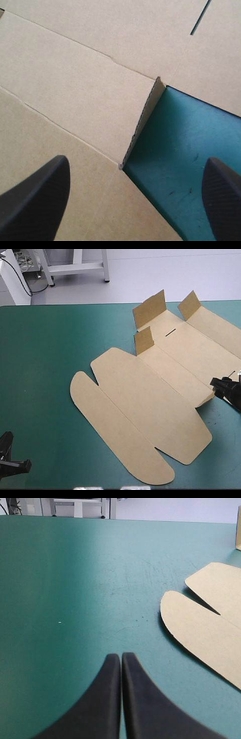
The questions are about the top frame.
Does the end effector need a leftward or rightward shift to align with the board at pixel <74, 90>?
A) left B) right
A) left
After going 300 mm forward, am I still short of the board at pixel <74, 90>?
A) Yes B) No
B) No
